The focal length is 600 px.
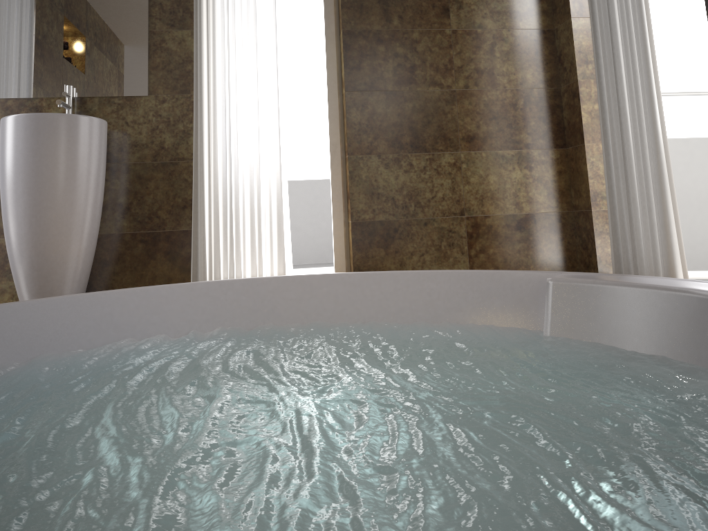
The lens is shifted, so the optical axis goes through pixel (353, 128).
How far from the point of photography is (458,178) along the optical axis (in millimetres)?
3323

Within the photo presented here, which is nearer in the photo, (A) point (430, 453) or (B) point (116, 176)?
(A) point (430, 453)

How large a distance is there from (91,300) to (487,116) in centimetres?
239

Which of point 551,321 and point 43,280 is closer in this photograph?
point 551,321

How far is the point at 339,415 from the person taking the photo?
2.95 ft

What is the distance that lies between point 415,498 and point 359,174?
2.64 metres

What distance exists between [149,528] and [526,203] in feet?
9.90

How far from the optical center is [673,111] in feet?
10.3

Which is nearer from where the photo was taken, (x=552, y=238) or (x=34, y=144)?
(x=34, y=144)

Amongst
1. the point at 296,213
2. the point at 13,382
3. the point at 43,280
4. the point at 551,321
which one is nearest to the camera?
the point at 13,382

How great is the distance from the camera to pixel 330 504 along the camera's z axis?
0.62 metres

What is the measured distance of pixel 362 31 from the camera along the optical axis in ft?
11.1

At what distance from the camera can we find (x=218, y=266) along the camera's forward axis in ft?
9.91

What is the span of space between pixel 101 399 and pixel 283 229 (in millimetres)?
2077

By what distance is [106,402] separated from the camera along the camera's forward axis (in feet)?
3.33

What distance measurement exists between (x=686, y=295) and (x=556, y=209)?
7.48 ft

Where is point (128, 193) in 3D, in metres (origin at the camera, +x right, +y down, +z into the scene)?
(-1.16, 0.34, 3.07)

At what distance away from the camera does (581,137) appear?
3.27 metres

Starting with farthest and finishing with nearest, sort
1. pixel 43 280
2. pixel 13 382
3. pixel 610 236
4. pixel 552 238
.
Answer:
pixel 552 238
pixel 610 236
pixel 43 280
pixel 13 382

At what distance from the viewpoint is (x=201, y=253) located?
3.01 metres

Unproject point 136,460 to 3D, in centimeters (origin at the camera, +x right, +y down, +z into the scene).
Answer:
(-27, 41, 74)

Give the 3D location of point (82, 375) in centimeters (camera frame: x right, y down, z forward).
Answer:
(-54, 49, 118)

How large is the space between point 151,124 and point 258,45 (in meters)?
0.71
